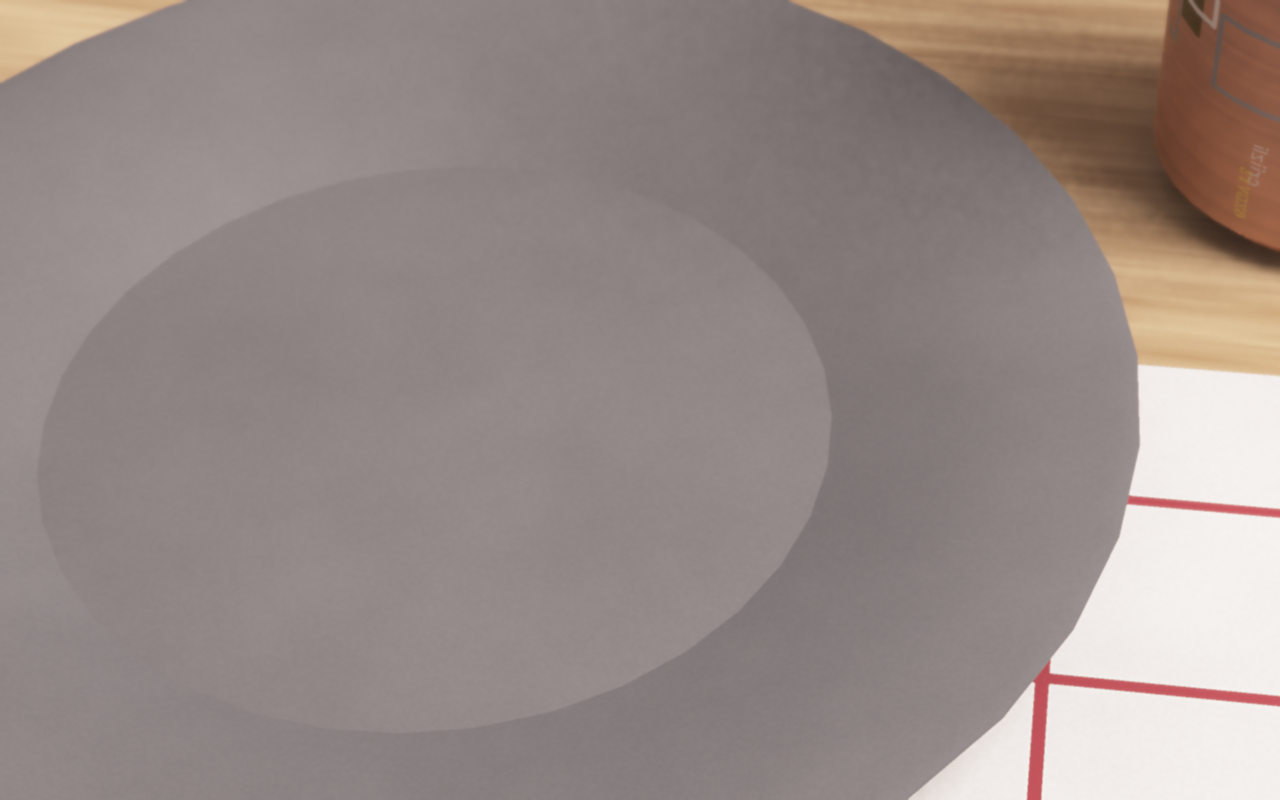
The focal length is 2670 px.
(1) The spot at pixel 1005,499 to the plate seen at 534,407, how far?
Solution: ~0.08 meters
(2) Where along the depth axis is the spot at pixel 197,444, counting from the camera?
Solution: ~0.43 meters
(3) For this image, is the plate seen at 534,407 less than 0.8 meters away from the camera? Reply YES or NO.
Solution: YES
